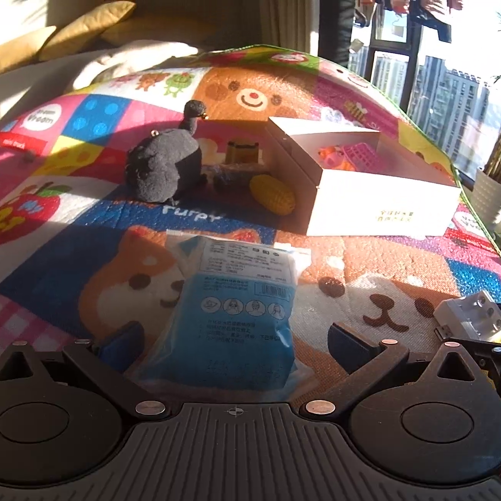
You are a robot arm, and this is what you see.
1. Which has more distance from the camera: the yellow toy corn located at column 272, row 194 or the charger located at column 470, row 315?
It would be the yellow toy corn.
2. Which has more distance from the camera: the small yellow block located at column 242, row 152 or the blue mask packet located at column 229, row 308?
It would be the small yellow block.
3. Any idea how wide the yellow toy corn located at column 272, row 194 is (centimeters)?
Approximately 3 centimeters.
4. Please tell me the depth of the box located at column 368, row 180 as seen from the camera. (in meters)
0.24 meters, roughly.
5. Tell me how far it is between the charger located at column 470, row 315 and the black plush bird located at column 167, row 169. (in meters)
The distance is about 0.30 meters.
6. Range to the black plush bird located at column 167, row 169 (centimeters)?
I'd say 26 centimeters.
